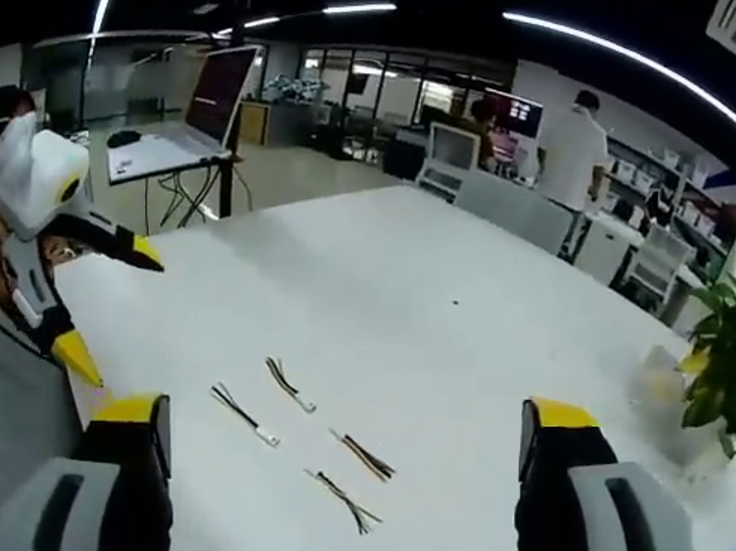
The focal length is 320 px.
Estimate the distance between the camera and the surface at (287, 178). approx. 3.37 metres
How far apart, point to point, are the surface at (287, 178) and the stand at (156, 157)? approx. 3.01 metres
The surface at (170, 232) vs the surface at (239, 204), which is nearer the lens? the surface at (170, 232)
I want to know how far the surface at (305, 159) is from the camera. approx. 4.34 metres
